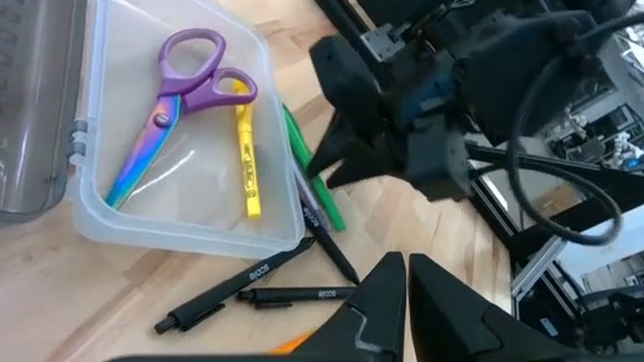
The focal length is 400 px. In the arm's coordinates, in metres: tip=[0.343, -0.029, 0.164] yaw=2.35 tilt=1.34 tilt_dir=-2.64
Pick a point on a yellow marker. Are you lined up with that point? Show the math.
Yellow marker: at (248, 153)
Spot straight below the gripper: below the picture
Gap right in the picture: about 0.000 m
Gap up in the picture: about 0.194 m
Picture right, in the arm's axes = (cos(yaw), sin(yaw)) = (cos(2.35), sin(2.35)) = (-0.703, 0.711)
Picture up, in the arm's axes = (-sin(yaw), cos(yaw)) = (-0.711, -0.703)
Move = gap right * picture right + gap up * picture up = 0.000 * (-0.703, 0.711) + 0.194 * (-0.711, -0.703) = (-0.138, -0.136) m
Target = tip + move = (0.343, -0.029) + (-0.138, -0.136) = (0.205, -0.165) m
Length of the move = sqrt((-0.138)^2 + (-0.136)^2) = 0.194 m
Lined up (within 0.02 m)? 0.194 >= 0.02, so no
